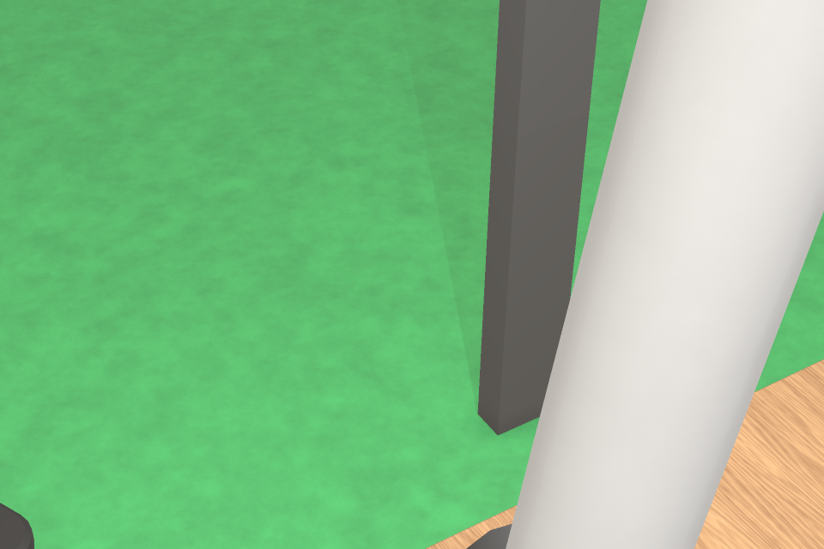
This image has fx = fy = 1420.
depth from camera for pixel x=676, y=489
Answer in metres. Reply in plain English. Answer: The depth is 0.567 m.
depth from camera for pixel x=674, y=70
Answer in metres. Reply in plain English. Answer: The depth is 0.465 m.
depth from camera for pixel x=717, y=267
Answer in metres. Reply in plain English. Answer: The depth is 0.495 m.
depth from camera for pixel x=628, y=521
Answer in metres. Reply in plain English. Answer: The depth is 0.577 m.
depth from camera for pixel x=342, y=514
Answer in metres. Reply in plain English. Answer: The depth is 2.134 m.
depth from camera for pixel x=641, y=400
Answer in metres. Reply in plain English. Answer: The depth is 0.537 m.
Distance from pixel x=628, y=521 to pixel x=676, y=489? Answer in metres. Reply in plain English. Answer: Roughly 0.025 m in a straight line.
